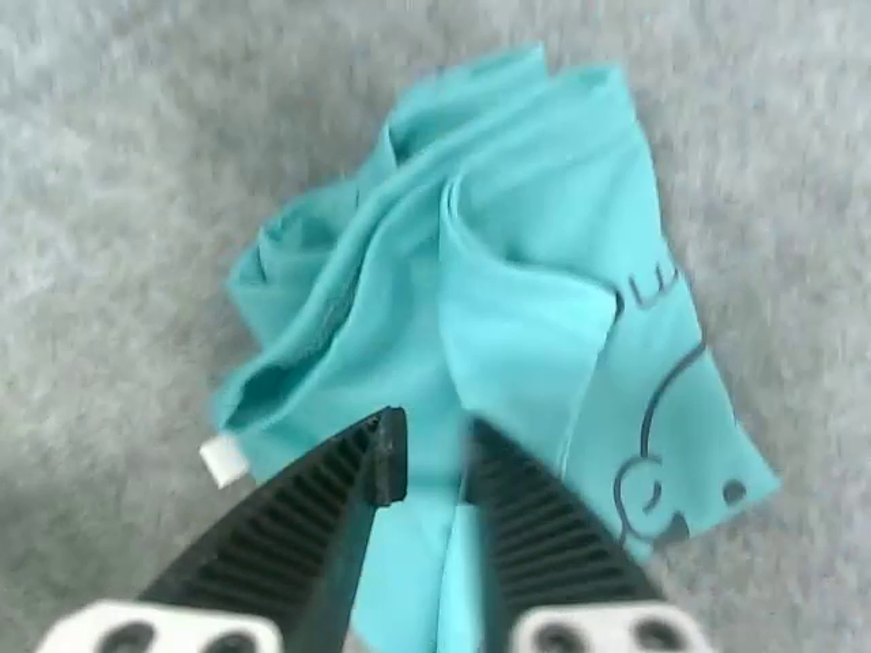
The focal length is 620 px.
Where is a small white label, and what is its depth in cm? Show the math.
Pixel: (222, 459)
Opposite edges: (212, 437), (235, 480)
Apparent span = sqrt((235 - 212)^2 + (480 - 437)^2) = 49 px
True span ≈ 1.8 cm
Distance = focal length * true span / apparent span = 620 * 1.8 / 49 = 22.8 cm
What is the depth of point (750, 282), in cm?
22.6
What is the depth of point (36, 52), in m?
0.200
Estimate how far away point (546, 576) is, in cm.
8.5
